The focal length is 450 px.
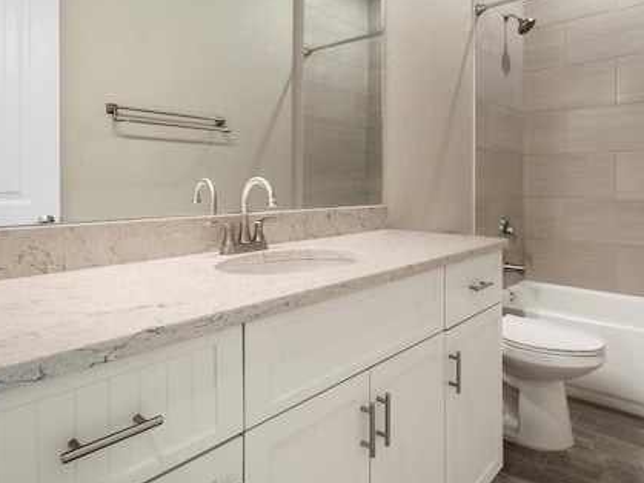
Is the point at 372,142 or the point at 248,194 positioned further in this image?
the point at 372,142

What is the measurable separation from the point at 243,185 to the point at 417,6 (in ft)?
3.99

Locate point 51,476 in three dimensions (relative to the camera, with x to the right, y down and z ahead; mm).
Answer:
(-306, 265, 596)

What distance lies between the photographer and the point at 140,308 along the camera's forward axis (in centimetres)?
74

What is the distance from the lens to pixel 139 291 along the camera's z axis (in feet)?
2.78

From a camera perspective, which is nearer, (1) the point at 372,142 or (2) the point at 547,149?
(1) the point at 372,142

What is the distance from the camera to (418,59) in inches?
75.4

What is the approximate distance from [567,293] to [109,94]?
8.72ft

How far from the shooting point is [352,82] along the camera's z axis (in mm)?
1683

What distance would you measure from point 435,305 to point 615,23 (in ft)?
7.79

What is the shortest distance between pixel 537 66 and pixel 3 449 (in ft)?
10.3

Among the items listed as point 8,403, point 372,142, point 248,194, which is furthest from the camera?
point 372,142

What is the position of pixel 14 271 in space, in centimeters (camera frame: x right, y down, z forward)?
(-60, 5, 98)

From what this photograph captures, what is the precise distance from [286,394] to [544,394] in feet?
4.75

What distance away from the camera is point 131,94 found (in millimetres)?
1119

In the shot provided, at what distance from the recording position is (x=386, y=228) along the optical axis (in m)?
1.83

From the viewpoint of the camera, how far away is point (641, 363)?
199cm

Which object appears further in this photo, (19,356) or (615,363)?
(615,363)

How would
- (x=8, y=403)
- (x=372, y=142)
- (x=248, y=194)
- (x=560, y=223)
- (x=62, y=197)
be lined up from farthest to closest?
(x=560, y=223) → (x=372, y=142) → (x=248, y=194) → (x=62, y=197) → (x=8, y=403)

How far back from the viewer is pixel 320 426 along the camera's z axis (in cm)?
92

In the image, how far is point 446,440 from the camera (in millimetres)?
1279

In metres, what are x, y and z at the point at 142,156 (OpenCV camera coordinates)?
(-0.44, -0.22, 1.15)

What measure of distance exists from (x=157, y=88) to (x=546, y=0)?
266cm
